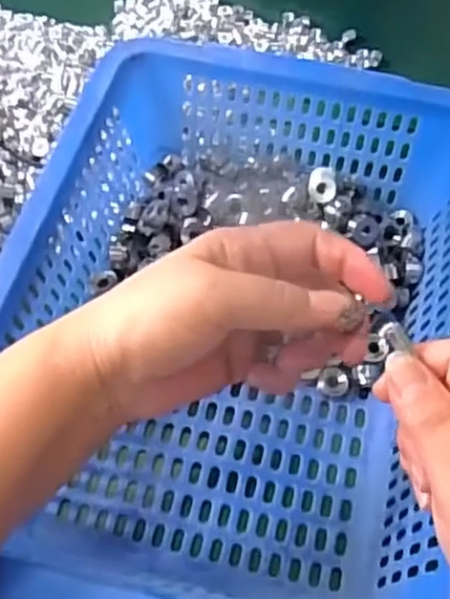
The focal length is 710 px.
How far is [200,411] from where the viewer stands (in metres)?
0.46

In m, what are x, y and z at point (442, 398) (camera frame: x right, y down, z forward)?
(0.087, 0.040, 0.285)

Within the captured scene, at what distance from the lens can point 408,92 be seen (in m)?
0.47

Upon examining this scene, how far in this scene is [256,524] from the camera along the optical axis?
433mm

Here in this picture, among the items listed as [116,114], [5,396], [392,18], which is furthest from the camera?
[392,18]

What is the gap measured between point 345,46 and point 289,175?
195 millimetres

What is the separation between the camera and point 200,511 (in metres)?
0.44

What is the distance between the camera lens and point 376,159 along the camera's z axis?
1.653 feet

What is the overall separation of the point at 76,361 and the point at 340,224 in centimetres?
24.2

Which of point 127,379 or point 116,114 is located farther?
point 116,114

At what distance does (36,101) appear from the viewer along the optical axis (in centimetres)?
56.4

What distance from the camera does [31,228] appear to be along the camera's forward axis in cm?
40.8

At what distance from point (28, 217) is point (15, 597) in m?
0.20

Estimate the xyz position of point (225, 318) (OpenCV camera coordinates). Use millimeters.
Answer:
(0, 8, 290)

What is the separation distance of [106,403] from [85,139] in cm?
20.5

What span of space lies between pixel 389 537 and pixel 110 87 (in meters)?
0.33

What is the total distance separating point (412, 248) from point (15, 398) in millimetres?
303

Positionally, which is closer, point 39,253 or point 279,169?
point 39,253

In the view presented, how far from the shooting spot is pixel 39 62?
1.935ft

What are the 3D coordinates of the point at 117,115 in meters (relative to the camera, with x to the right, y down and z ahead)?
(-0.073, -0.126, 0.482)

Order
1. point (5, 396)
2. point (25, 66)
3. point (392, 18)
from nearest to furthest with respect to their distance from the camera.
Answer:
point (5, 396), point (25, 66), point (392, 18)

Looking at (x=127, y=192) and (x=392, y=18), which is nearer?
(x=127, y=192)

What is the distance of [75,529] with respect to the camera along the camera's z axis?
1.412 feet
